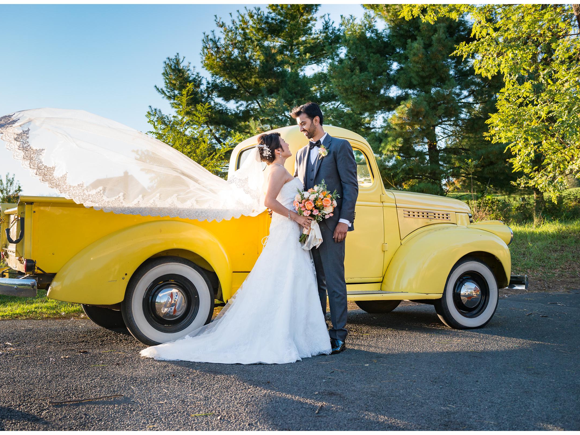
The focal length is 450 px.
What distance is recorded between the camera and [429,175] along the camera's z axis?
1530cm

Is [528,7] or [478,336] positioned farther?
[528,7]

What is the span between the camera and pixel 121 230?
3813 millimetres

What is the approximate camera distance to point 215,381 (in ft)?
10.3

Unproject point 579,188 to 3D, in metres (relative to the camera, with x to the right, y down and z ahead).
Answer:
(12.53, -1.26, 19.87)

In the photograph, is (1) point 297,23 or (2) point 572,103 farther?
(1) point 297,23

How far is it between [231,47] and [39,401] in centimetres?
1700

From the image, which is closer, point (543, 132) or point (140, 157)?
point (140, 157)

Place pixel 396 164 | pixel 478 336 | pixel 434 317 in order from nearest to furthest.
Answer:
pixel 478 336, pixel 434 317, pixel 396 164

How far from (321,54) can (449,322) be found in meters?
16.2

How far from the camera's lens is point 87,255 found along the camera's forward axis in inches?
142

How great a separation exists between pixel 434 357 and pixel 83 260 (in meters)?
3.05

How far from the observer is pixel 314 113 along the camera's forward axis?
169 inches

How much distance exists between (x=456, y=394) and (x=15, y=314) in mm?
5538

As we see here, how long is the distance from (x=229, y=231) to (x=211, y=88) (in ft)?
48.1

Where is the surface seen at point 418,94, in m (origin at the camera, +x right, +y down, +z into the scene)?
(4.04, -3.88, 14.31)

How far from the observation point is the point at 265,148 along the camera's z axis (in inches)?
165

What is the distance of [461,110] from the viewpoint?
1500 centimetres

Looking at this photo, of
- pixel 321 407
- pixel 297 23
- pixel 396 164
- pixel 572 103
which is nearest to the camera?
pixel 321 407

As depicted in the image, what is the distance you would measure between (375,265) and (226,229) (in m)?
1.76

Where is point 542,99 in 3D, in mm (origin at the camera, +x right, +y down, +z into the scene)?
(6293, -2935, 11403)

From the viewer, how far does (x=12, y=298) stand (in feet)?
23.8

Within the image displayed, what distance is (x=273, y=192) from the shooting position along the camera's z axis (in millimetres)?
4103
